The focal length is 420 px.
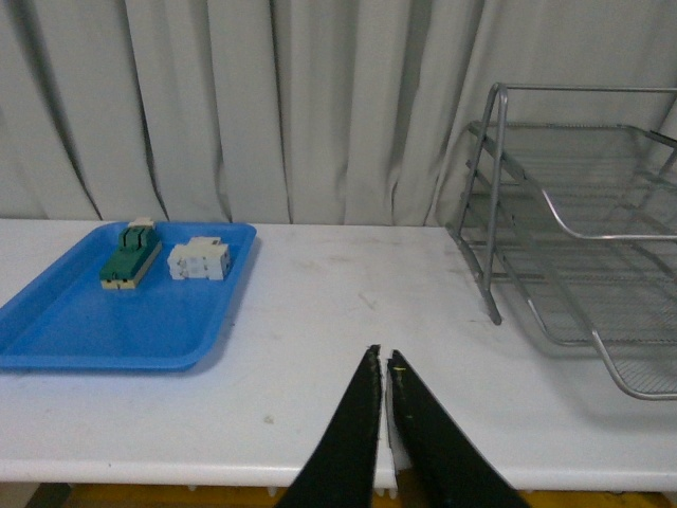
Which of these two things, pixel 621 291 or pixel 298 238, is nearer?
pixel 621 291

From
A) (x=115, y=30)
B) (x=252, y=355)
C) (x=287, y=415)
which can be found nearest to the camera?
(x=287, y=415)

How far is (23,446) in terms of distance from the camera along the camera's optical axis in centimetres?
36.5

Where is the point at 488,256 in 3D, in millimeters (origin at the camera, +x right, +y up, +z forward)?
(197, 5, 554)

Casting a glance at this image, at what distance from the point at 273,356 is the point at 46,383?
0.23 metres

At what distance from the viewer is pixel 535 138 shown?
0.65 m

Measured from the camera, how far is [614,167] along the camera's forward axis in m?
0.67

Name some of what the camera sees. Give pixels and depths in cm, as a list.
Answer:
- flat blue tray [116,307]: 53.9 cm
- rack [571,228]: 39.4 cm
- green-and-cream switch [130,254]: 60.1 cm
- white block [199,259]: 57.8 cm

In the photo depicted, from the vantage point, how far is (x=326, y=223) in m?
0.76

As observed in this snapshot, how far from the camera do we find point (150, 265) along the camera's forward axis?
2.043 feet

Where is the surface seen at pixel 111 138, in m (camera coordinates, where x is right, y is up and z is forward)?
(-0.355, 0.191, 0.655)

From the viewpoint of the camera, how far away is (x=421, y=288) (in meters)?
0.59

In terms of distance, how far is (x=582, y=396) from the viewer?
424 mm

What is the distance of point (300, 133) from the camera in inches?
25.63

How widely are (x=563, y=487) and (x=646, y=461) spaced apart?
8.4cm

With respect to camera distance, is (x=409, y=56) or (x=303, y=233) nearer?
(x=409, y=56)

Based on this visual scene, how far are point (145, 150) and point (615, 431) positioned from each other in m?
0.72

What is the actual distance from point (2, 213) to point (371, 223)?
2.156 feet
